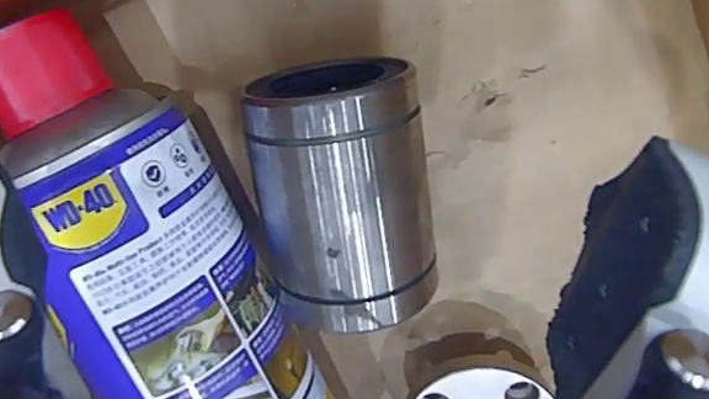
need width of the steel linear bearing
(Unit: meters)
0.048 m
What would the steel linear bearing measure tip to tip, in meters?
0.080 m
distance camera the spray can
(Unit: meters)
0.155 m
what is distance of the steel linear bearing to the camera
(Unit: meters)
0.152 m
